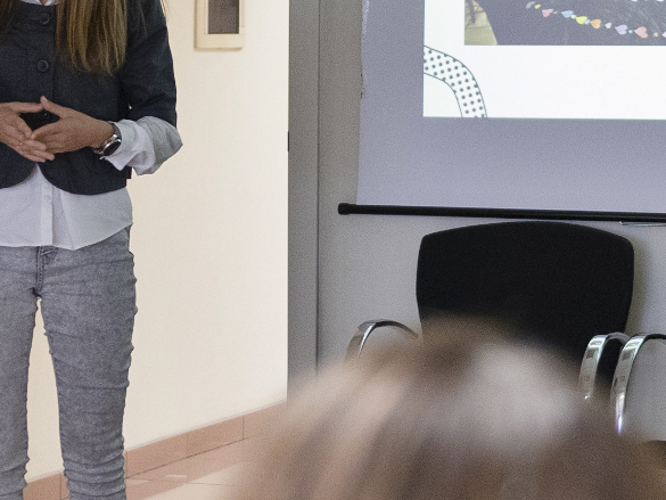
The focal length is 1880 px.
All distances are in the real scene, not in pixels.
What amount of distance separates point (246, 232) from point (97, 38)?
2998mm

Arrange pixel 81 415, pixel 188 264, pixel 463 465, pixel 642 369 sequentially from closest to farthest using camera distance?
pixel 463 465 → pixel 81 415 → pixel 642 369 → pixel 188 264

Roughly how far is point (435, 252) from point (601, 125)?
0.52m

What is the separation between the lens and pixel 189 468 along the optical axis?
6.42m

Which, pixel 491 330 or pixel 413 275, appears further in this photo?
pixel 413 275

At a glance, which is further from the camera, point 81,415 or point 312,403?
point 81,415

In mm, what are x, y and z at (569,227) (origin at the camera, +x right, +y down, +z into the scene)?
(582, -56, 4613)

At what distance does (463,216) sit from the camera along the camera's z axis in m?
4.77

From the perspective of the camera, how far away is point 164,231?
6.24 metres

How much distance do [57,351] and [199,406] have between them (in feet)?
9.14

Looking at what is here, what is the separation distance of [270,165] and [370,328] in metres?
2.49

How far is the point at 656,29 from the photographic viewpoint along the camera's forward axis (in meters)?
4.61

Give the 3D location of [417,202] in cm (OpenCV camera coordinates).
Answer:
(22, -12, 481)

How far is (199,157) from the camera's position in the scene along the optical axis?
639 cm

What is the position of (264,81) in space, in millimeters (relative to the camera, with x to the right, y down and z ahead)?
(-248, -612, 6809)

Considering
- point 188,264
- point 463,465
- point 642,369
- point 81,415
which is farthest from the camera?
point 188,264

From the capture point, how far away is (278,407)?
0.87 meters

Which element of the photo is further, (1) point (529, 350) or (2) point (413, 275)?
(2) point (413, 275)

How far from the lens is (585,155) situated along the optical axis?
15.4ft

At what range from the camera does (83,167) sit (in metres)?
3.74

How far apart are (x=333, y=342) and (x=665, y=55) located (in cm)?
114

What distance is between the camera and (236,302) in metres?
6.74

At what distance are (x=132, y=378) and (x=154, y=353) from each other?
141mm
